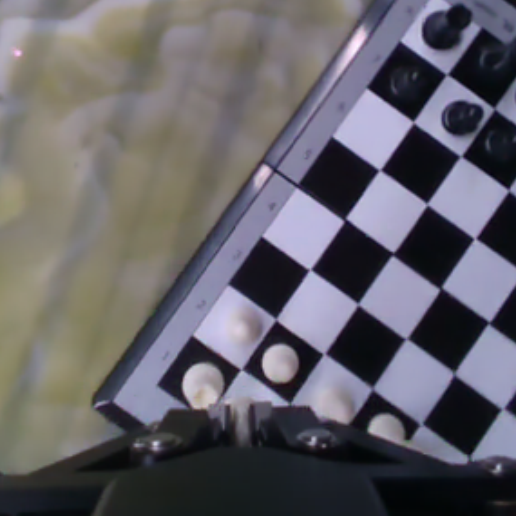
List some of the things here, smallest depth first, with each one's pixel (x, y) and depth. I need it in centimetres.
- white chess piece: [203, 384], 30.0 cm
- black chess piece: [442, 29], 30.2 cm
- white chess piece: [279, 363], 30.2 cm
- black chess piece: [460, 118], 30.3 cm
- white chess piece: [245, 326], 30.4 cm
- white chess piece: [335, 404], 30.5 cm
- white chess piece: [384, 426], 30.5 cm
- black chess piece: [410, 84], 31.0 cm

